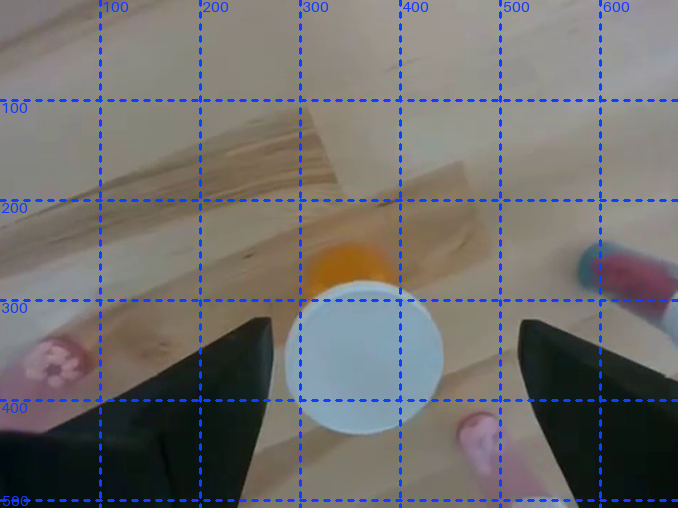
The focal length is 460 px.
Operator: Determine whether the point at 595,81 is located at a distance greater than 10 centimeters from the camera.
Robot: Yes
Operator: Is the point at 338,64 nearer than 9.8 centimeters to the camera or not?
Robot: No
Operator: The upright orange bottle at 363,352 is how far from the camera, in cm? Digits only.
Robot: 12.3
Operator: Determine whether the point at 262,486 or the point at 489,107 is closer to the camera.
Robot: point at 489,107
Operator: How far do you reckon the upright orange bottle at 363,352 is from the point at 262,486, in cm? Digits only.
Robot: 12.1
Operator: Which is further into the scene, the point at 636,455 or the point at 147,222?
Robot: point at 147,222
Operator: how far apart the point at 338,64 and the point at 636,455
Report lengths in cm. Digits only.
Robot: 14.6
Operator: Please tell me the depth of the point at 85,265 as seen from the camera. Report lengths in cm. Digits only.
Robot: 17.6
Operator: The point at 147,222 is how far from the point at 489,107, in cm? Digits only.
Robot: 13.6
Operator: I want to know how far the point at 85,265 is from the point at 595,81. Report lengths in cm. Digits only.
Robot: 20.7
